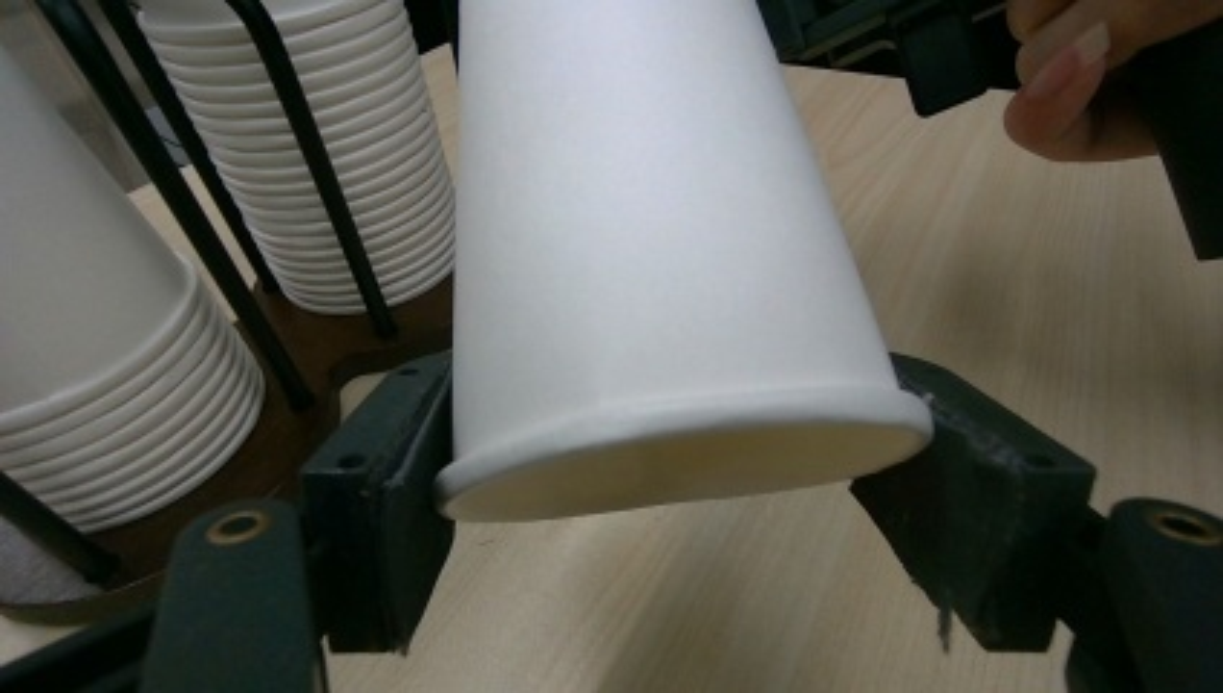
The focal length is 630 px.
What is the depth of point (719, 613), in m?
0.150
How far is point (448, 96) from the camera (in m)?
0.403
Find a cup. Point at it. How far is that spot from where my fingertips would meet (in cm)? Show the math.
Where the fingertips would meet: pixel (665, 388), depth: about 11.4 cm
Cup: pixel (650, 218), depth: about 6.3 cm
Ahead = object depth - fingertip depth = 6.3 - 11.4 = -5.1 cm
Right of the fingertips: about -0.6 cm
Down from the fingertips: about -2.0 cm
Total distance = sqrt(ahead^2 + right^2 + down^2) = sqrt((-5.1)^2 + (-0.6)^2 + (-2.0)^2) = 5.5 cm
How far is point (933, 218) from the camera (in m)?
0.267
